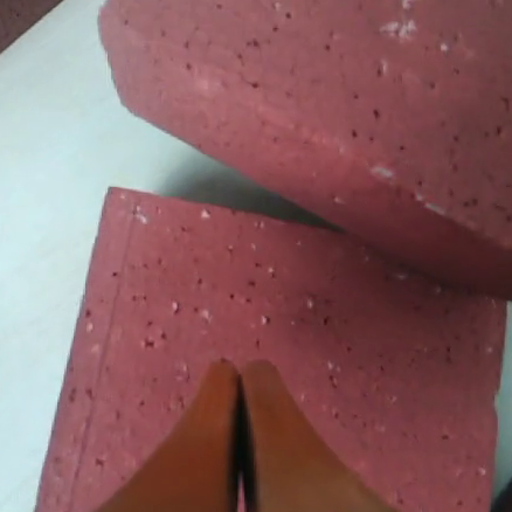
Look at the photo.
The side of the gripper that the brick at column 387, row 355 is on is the right.
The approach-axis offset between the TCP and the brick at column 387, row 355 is 1.7 inches.
